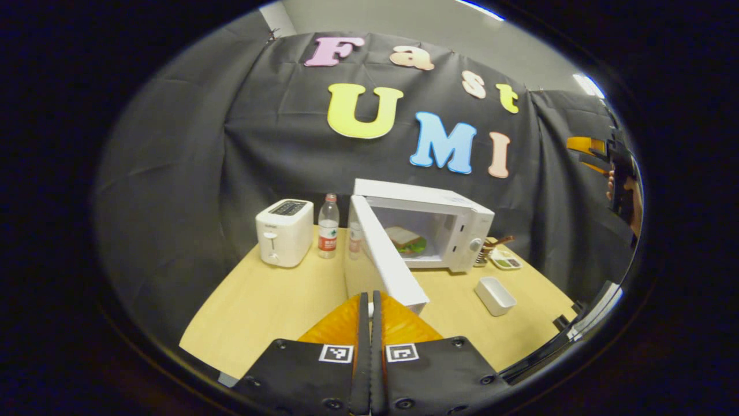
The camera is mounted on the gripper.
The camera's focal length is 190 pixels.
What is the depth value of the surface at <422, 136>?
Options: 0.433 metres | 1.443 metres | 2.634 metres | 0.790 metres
0.790 metres

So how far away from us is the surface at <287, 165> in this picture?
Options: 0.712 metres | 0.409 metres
0.712 metres

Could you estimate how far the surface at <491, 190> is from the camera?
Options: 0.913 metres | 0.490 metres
0.913 metres

